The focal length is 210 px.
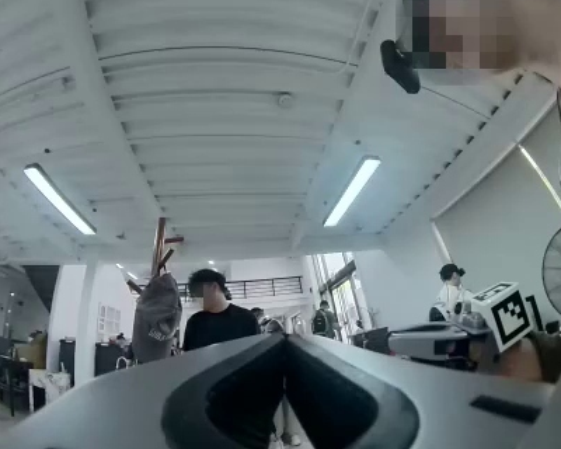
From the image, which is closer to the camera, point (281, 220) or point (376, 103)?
point (376, 103)

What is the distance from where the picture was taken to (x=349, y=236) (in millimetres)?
4051

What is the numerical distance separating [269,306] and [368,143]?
4356mm

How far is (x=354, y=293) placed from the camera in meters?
4.944

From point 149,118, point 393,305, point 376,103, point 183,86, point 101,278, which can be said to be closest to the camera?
point 183,86

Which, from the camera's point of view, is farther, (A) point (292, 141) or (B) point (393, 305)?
(B) point (393, 305)

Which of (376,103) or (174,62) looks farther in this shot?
(376,103)

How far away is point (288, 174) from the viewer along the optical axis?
2372 millimetres

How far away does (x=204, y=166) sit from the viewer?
2.054 meters

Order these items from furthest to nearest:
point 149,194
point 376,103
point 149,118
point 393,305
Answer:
1. point 393,305
2. point 149,194
3. point 376,103
4. point 149,118

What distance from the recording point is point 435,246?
9.658ft

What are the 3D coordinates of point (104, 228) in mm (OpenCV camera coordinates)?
(-2579, 29, 2579)

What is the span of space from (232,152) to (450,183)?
117.66 inches

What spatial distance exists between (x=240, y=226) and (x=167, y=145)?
1.694 m

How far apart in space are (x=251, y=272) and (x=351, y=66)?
4772 millimetres

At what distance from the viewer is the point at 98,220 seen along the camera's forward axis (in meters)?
2.433

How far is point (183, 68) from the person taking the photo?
121.2 centimetres

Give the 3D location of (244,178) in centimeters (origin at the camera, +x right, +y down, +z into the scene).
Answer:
(-39.8, -51.1, 231.6)

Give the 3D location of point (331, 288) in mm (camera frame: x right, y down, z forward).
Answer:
(1388, 1725, 5480)

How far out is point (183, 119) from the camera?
157.1 cm

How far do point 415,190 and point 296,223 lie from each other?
196.0 centimetres

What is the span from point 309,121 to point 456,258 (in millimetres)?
3017

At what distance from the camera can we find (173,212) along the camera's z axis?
103.24 inches
